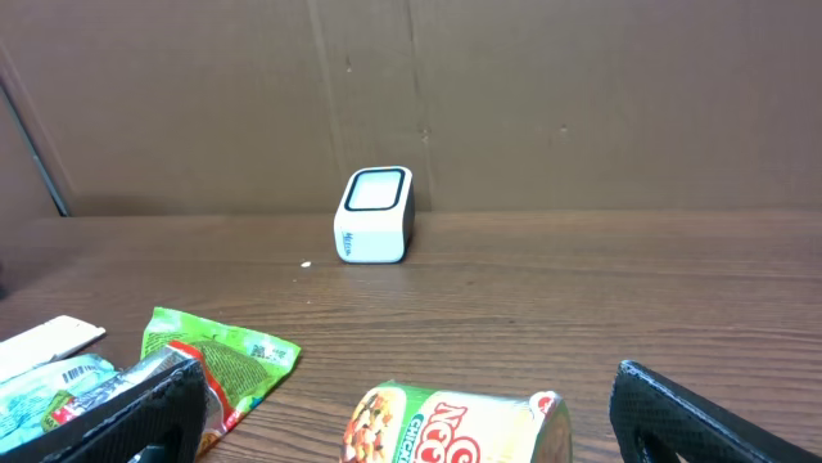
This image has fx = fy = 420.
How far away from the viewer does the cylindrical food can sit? 22.1 centimetres
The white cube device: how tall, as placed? 8.7 centimetres
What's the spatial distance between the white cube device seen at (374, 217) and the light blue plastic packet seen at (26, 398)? 35.3 centimetres
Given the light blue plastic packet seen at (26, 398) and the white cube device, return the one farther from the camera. the white cube device
